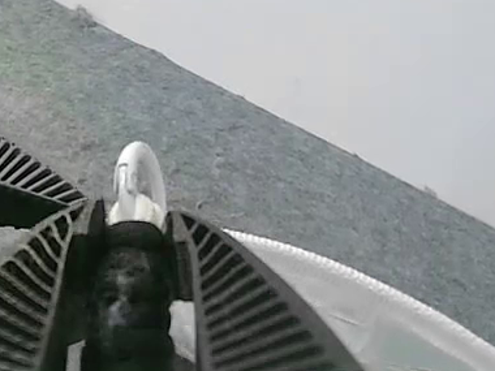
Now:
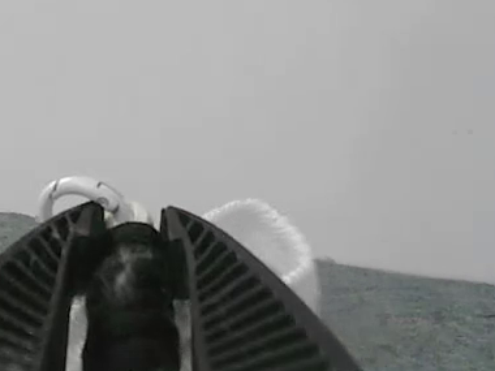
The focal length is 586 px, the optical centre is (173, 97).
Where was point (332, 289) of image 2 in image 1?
[427, 218]
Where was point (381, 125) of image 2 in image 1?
out of view
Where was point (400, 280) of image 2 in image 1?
out of view
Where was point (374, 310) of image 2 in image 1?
[461, 250]
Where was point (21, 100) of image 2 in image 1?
out of view
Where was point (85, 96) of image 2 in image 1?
out of view
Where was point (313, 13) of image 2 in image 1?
out of view
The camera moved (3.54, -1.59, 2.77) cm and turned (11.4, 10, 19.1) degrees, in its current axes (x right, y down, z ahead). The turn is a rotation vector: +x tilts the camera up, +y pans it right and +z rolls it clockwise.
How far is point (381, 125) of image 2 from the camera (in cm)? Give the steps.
Match in image 1: out of view, so can't triangulate
Estimated depth: about 46.2 cm
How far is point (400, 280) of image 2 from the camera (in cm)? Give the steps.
Match in image 1: out of view, so can't triangulate
Estimated depth: about 47.3 cm
